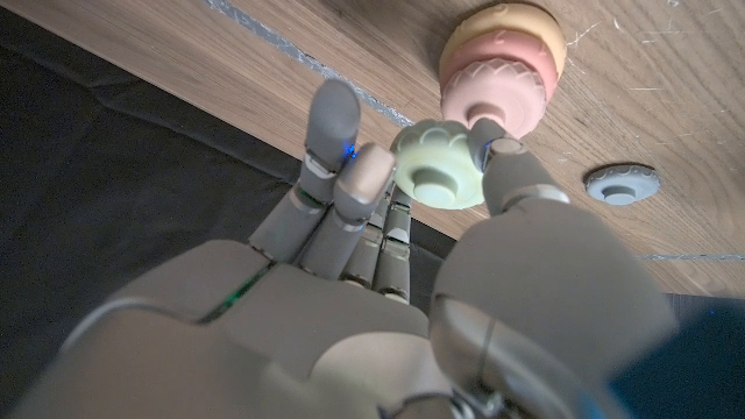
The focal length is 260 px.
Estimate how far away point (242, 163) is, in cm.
45.8
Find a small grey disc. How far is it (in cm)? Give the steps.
Pixel: (622, 184)
Opposite edges: (622, 165), (622, 204)
Size in pixels = 204 − 165 = 39 px
Actual size ≈ 4.0 cm
Distance = focal length × actual size / size in pixels = 260 × 4.0 / 39 = 26.7 cm
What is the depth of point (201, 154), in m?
0.434
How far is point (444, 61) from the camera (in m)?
0.209
